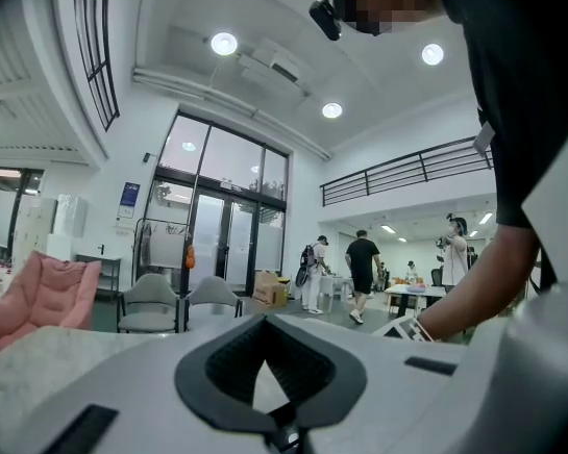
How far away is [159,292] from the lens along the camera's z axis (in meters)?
1.106

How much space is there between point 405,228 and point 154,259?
744.5 centimetres

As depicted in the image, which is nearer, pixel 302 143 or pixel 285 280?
pixel 285 280

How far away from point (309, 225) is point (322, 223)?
71.7 cm

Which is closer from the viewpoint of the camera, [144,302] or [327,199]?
[144,302]

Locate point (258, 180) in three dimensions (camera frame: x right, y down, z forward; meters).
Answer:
(-0.692, -1.328, 4.370)

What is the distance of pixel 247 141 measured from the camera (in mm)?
4270

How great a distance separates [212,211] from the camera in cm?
340.3

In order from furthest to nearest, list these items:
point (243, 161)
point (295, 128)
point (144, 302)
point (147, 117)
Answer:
point (295, 128)
point (243, 161)
point (147, 117)
point (144, 302)

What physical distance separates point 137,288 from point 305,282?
117.87 inches

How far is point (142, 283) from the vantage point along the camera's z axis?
101.4 cm

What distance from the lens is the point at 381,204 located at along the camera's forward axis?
150.77 inches

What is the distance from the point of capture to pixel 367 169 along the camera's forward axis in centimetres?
425.5

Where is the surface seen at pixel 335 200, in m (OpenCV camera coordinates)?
(1.689, -0.885, 5.154)

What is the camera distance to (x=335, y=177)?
5.282 m

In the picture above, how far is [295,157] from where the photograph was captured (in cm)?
494.9

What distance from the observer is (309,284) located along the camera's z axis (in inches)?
128.90

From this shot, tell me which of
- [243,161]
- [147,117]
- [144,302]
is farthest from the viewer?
[243,161]

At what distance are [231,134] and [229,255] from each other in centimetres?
331.7

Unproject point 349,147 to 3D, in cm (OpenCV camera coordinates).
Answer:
(227.2, -272.7, 502.4)

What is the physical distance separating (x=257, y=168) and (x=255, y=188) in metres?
0.669

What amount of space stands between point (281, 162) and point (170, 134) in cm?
335.9

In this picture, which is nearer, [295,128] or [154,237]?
[154,237]
